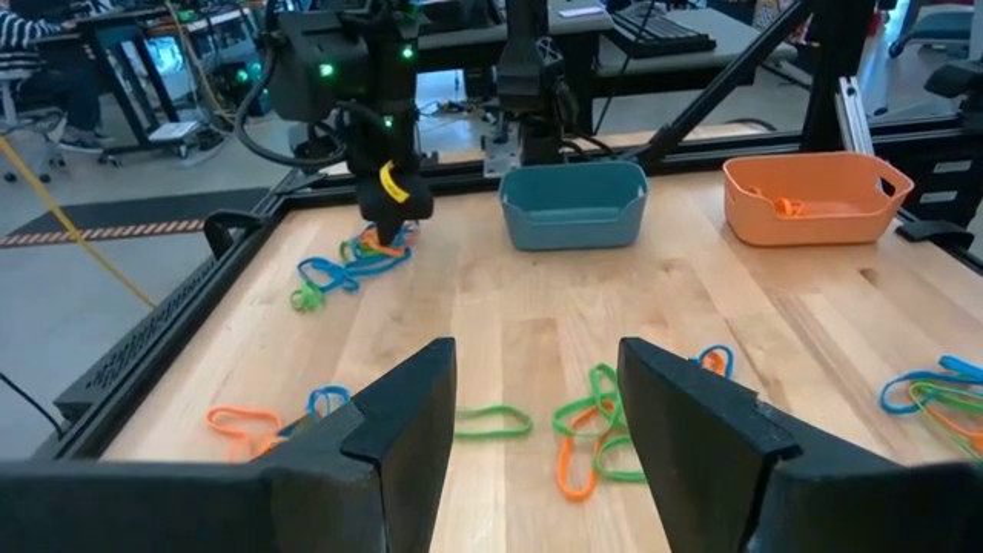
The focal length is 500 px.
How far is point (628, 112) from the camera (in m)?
0.967
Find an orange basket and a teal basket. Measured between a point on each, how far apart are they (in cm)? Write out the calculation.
Orange basket: pixel (804, 198), depth ~ 54.2 cm
Teal basket: pixel (575, 201), depth ~ 58.7 cm
Difference in the image plane ~ 24.5 cm
Depth difference = 58.7 - 54.2 = 4.5 cm
Straight-line distance = sqrt(difference in the image plane**2 + depth difference**2) = sqrt(24.5**2 + 4.5**2) = 24.9 cm
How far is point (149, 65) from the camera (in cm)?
358.0
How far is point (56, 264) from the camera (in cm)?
253.2
